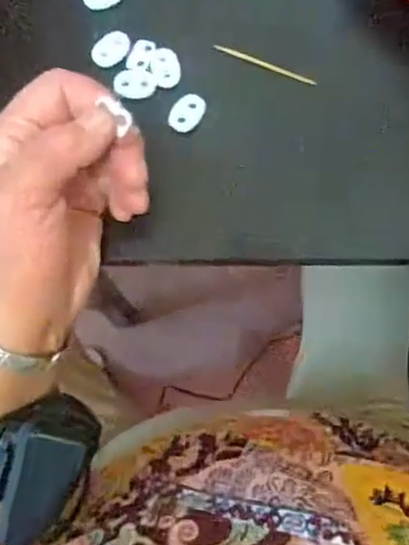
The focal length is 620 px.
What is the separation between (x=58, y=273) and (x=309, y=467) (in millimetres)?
149

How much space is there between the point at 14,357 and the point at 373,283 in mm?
433

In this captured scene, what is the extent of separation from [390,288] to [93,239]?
0.392 m

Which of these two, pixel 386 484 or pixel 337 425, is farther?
pixel 337 425

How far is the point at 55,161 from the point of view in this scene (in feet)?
0.820

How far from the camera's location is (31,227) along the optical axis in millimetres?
250

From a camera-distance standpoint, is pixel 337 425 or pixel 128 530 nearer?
pixel 128 530

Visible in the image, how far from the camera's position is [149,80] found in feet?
1.115

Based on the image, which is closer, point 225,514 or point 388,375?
point 225,514

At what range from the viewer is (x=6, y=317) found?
0.266 m

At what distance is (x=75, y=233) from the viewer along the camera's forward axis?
0.997 ft

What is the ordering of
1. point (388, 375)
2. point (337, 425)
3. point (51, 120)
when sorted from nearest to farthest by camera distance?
point (51, 120)
point (337, 425)
point (388, 375)

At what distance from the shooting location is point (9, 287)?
26.1 cm

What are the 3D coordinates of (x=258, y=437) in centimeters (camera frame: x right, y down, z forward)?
(3.1, 9.6, 36.2)

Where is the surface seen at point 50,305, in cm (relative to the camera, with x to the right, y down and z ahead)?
(-6.8, 1.4, 27.7)

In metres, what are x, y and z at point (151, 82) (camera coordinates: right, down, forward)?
(-0.029, -0.105, 0.340)

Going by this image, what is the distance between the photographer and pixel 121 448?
417mm

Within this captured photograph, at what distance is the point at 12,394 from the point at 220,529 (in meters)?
0.111

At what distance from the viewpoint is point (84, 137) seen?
25.6cm

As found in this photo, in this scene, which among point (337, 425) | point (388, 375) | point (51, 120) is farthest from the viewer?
point (388, 375)

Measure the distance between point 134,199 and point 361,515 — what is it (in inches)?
6.72

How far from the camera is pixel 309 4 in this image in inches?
13.99

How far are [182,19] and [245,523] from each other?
272mm
